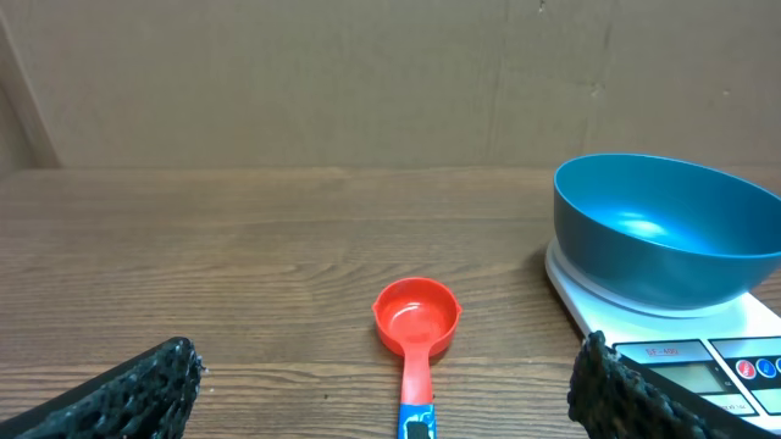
Along the tool's pointing axis, how far past the tip is the scoop at (x=416, y=309)? (in inches)

7

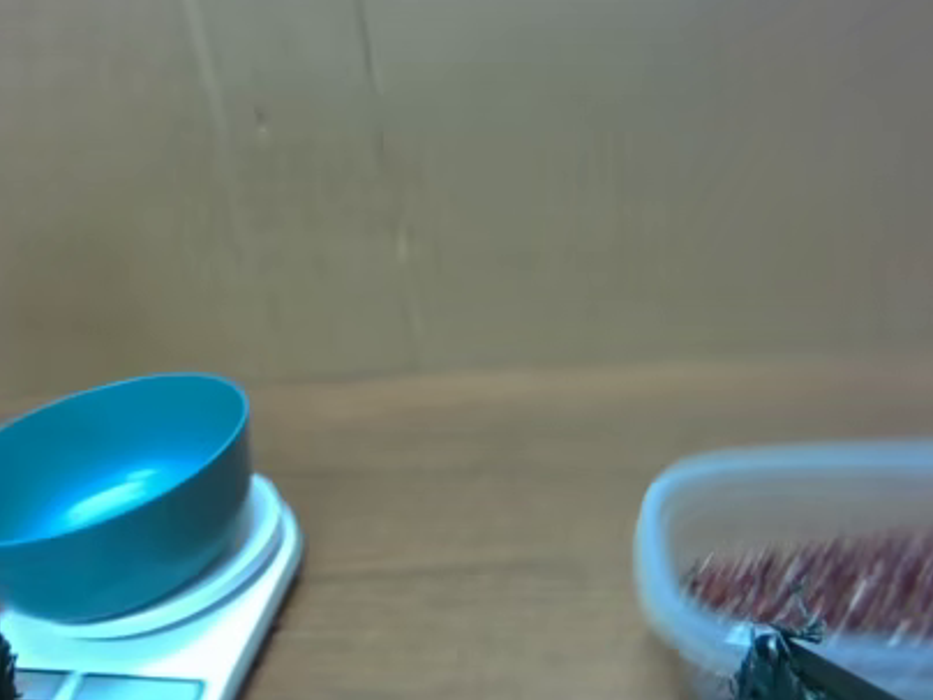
Along the tool's pointing axis, how far past the tip is the scale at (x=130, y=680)? (in inches)

7

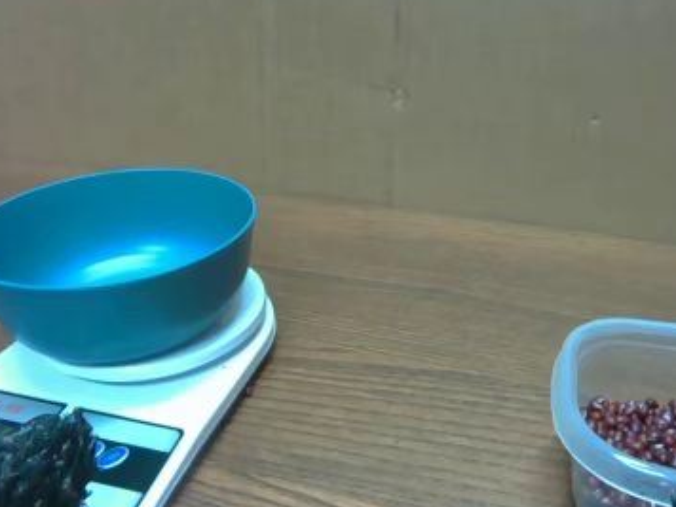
Along the tool's pointing axis, how far past the tip is the scale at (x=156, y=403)? (in inches)

8

